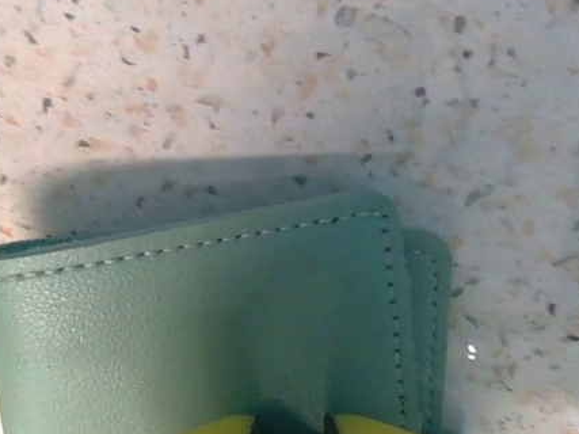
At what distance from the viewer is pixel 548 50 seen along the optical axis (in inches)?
3.34

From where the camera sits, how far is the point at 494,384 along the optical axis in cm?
9.9

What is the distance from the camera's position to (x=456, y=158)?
0.296 feet

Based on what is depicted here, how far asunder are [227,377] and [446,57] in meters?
0.063

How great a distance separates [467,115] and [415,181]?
1.3 cm

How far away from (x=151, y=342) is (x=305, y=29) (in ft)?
0.185

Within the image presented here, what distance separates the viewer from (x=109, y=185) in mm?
96

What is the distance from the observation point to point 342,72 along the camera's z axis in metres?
0.088

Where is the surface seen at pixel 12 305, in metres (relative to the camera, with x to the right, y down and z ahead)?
(-0.044, 0.014, 0.084)

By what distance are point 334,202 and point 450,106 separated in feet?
0.086

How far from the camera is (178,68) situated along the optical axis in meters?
0.090

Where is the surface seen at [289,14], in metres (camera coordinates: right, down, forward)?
(0.000, -0.033, 0.087)

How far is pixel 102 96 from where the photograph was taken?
9.3 cm

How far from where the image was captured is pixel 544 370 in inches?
3.85

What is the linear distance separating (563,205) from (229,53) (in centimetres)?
6.2

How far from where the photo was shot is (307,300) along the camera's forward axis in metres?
0.084

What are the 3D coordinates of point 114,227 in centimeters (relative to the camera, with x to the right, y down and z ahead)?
(-3.3, 0.2, 9.8)

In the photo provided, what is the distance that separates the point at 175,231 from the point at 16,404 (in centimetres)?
4.2
